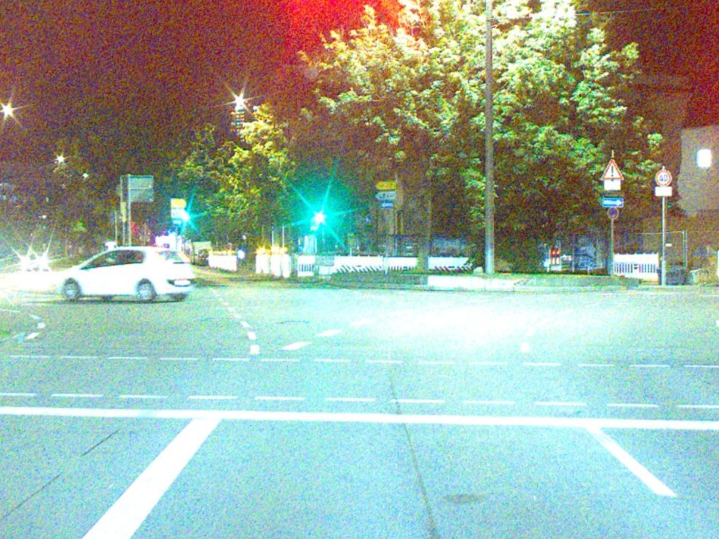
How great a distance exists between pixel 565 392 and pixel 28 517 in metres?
7.47

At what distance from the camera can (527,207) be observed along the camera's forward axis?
51349mm

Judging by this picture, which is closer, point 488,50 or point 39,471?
point 39,471

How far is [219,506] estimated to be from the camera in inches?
302

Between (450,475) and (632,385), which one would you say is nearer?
(450,475)

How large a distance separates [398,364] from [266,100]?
56911mm

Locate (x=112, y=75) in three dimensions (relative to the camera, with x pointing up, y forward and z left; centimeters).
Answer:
(946, 6586, 1264)

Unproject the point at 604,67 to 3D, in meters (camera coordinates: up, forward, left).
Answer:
(7.51, 49.79, -9.56)

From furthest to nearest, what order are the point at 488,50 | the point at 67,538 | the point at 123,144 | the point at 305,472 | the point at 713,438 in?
1. the point at 123,144
2. the point at 488,50
3. the point at 713,438
4. the point at 305,472
5. the point at 67,538

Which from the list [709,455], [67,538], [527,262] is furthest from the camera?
[527,262]

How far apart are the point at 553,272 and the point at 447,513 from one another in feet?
153

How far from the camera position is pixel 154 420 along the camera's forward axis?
11.3 metres

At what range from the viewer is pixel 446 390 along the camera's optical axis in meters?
13.8

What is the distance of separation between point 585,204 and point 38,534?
2019 inches

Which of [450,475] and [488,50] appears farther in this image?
[488,50]

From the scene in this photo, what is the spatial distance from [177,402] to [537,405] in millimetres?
3518

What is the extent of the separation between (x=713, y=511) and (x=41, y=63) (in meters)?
14.2

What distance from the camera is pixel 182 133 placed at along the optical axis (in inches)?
2718

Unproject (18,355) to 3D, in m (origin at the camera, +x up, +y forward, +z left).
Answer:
(-1.16, 18.11, 4.77)

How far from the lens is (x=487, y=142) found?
148 ft

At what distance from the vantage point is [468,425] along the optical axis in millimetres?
11013

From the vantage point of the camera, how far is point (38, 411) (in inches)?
471

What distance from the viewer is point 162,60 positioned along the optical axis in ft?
220
